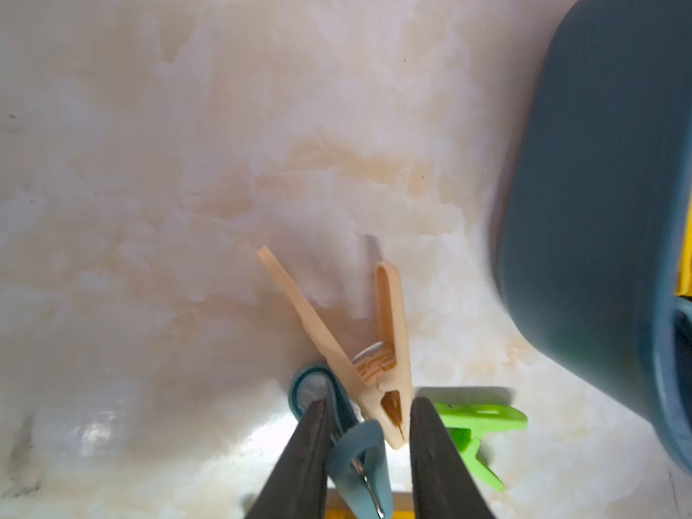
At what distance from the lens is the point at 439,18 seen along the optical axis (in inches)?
4.32

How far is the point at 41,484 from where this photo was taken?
0.10m

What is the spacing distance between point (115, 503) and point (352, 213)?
0.10 m

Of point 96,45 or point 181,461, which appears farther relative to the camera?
point 181,461

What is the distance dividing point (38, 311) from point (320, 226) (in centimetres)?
7.5

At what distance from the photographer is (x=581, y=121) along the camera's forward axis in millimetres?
94

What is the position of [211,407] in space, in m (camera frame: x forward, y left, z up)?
(0.106, 0.040, -0.041)

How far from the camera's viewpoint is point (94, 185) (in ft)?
0.29

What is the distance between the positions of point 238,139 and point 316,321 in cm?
5.5

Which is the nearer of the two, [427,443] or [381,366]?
[427,443]

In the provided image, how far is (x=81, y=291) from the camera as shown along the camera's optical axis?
9.2cm

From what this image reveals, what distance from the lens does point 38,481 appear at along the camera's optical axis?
95 millimetres

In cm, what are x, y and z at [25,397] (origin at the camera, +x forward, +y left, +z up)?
(9.2, 8.0, -3.2)

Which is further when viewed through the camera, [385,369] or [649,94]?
[385,369]

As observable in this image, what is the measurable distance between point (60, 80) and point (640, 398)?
156 mm

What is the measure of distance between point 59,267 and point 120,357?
0.088ft

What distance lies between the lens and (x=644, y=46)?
7.7cm

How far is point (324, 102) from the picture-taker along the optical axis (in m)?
0.10

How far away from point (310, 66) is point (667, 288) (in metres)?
0.10

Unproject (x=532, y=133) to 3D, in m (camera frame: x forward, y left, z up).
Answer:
(0.117, -0.068, 0.043)

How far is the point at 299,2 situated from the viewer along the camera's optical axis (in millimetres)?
96
